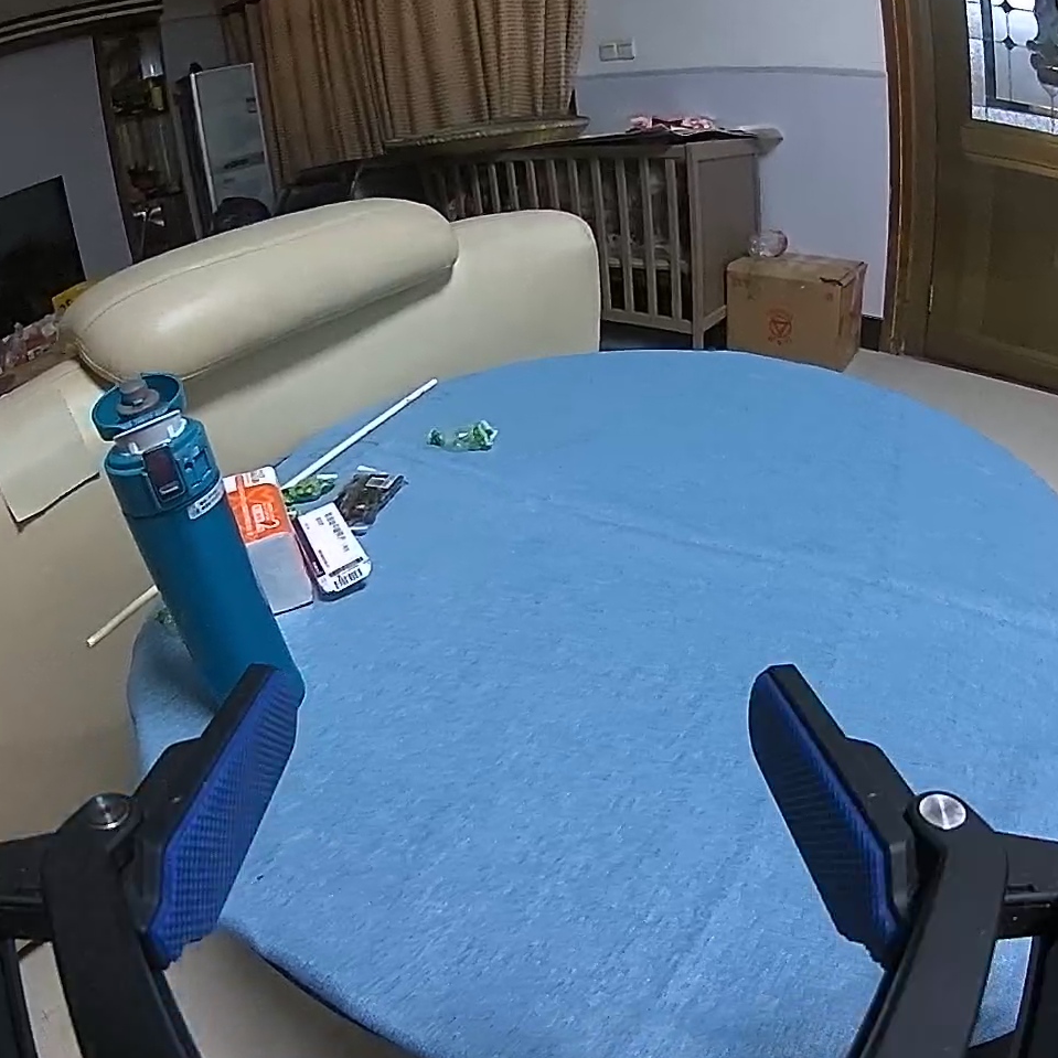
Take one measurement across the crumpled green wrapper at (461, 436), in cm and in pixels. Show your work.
Physical size ≈ 7.5 cm
Edges: (427, 436), (495, 436)
Size in pixels = 495 − 427 = 68 px
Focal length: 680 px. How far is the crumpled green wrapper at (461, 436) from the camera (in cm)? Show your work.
Distance = focal length × physical size ÷ size in pixels = 680 × 7.5 ÷ 68 = 75.0 cm
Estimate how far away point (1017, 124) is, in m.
1.68
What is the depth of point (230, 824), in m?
0.09
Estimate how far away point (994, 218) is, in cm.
191.5
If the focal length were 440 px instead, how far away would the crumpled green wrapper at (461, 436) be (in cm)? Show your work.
Distance = focal length × physical size ÷ size in pixels = 440 × 7.5 ÷ 68 = 48.5 cm
